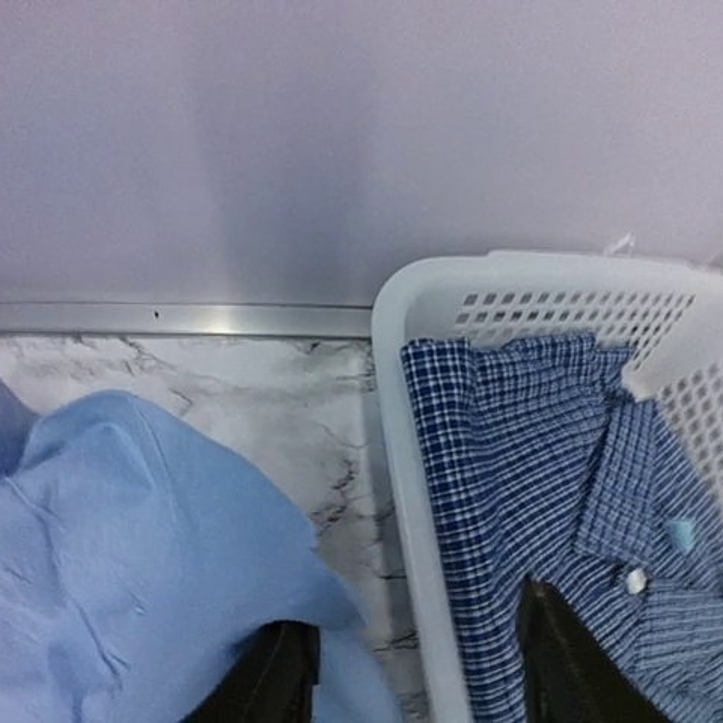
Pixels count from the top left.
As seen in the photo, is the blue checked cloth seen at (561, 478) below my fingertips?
No.
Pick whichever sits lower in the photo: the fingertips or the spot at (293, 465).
The fingertips are lower in the photo.
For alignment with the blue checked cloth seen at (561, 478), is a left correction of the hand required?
No
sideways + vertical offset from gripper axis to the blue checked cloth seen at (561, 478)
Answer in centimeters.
It's 8.0 centimeters right and 8.2 centimeters down.
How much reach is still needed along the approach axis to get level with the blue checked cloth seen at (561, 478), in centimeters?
Roughly 14.3 centimeters ahead of the tips.
